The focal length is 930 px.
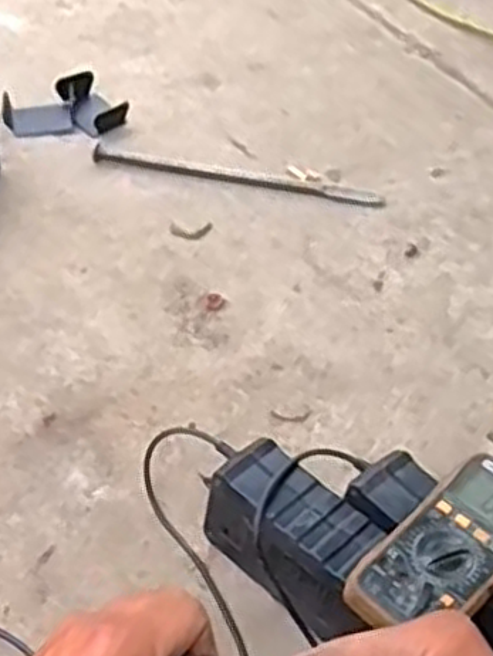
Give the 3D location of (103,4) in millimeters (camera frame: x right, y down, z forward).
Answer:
(-193, -415, 1322)

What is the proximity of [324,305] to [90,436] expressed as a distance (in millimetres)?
291

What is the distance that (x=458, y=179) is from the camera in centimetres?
115.4

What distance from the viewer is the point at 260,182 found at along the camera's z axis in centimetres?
112.5

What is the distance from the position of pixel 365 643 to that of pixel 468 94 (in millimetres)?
1032

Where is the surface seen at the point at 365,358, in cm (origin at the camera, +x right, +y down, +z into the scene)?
(11.9, 3.4, 96.9)

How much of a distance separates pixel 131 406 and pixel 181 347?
9.0 cm

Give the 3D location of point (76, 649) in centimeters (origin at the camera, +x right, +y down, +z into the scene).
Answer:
(-6.4, 12.1, 33.5)

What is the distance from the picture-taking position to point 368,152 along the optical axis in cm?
116.2

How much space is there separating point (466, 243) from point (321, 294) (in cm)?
18.0

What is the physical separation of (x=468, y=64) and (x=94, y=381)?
0.67 m

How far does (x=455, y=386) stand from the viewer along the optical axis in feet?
3.11

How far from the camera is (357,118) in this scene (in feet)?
3.94

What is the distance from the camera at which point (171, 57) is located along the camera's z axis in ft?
4.14

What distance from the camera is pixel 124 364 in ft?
3.08

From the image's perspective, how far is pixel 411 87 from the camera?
1258mm

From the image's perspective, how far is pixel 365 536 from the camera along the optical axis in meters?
0.73
